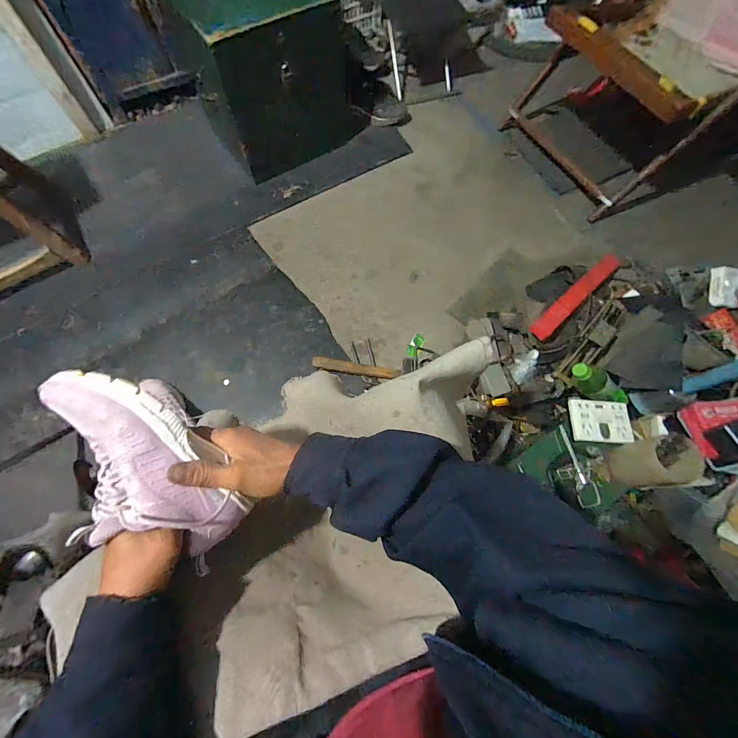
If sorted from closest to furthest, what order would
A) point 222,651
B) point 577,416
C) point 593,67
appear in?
point 222,651
point 577,416
point 593,67

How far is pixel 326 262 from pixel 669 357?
2.767 ft

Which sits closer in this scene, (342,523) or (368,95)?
(342,523)

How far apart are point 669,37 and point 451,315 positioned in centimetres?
91.9

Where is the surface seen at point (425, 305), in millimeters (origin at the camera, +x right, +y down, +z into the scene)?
(158, -178, 967)

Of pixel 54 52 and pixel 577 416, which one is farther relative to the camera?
pixel 54 52

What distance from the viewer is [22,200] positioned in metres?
0.883

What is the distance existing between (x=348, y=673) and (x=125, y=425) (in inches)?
12.13

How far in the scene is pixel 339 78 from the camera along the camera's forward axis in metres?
0.978

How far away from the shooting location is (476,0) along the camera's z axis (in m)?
1.077

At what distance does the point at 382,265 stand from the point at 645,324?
0.650 m

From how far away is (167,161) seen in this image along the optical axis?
1.074 meters

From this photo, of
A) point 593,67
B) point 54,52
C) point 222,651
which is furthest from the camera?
point 593,67

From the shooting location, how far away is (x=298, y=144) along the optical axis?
979 millimetres

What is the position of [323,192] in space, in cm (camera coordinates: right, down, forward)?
(-13.5, -52.4, 102.8)

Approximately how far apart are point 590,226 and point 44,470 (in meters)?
1.547

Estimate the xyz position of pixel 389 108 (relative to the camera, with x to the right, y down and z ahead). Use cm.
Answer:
(6.8, -85.2, 112.8)

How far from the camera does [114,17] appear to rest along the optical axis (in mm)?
875

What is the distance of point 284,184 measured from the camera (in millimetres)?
1009

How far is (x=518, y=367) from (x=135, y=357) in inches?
36.63

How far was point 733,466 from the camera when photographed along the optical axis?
633 mm

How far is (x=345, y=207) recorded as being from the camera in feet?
3.314

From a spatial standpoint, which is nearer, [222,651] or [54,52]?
[222,651]
